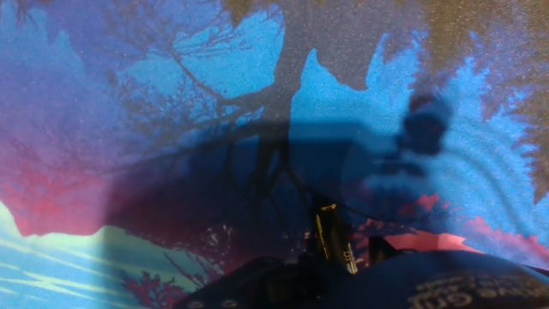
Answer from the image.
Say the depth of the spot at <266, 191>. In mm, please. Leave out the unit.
220

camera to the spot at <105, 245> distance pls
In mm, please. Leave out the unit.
225

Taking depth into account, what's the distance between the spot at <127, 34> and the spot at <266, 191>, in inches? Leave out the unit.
4

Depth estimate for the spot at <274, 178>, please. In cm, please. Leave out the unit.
22

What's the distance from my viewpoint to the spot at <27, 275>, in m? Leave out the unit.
0.23

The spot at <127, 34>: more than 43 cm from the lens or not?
nope

